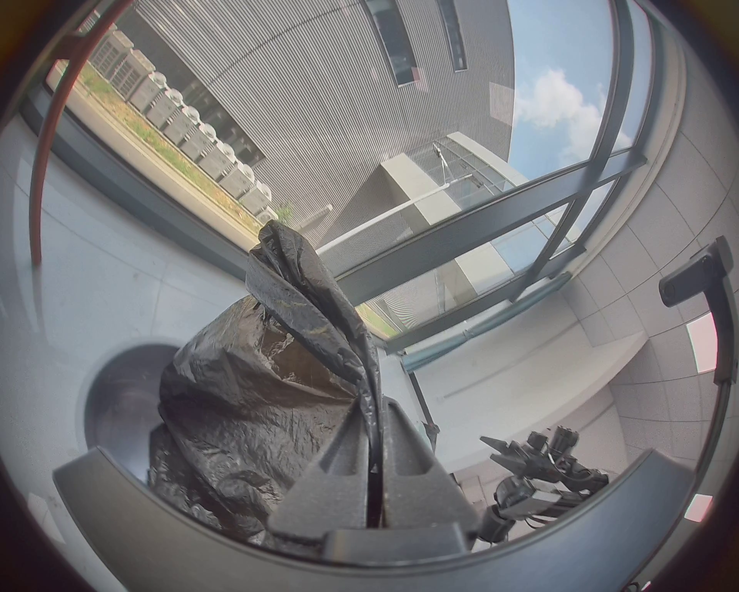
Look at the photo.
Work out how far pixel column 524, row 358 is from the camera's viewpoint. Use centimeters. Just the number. 253.0
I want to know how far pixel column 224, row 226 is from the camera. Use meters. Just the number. 0.550
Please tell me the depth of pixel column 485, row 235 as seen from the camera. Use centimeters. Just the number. 80.6
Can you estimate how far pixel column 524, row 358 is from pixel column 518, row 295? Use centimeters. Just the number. 99.6
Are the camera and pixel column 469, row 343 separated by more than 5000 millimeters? No.
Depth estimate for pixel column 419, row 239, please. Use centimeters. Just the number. 90.7
